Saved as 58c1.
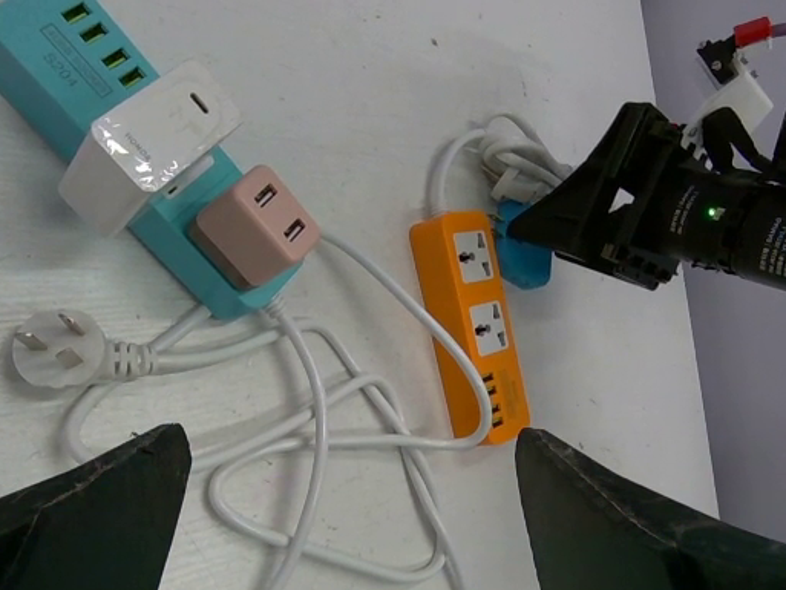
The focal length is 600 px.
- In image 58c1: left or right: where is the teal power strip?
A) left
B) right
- A
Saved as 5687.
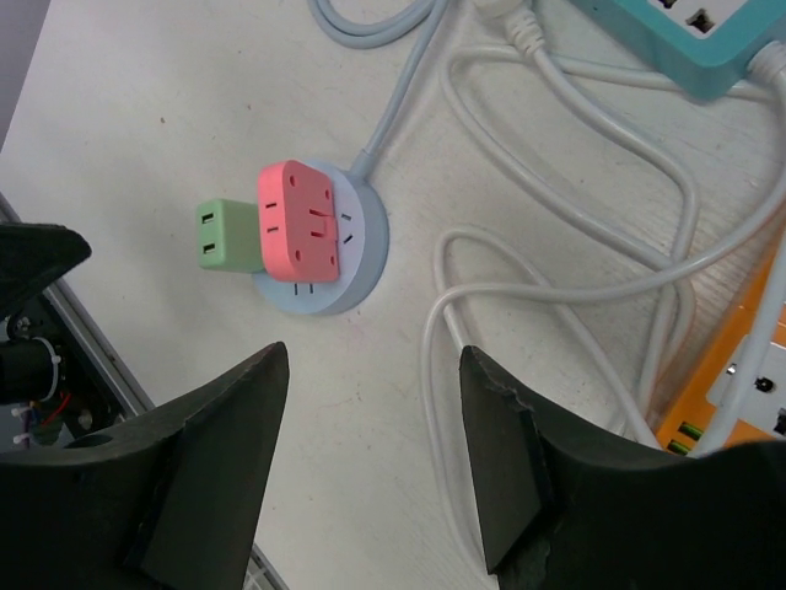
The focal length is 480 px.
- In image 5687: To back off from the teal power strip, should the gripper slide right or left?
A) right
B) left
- B
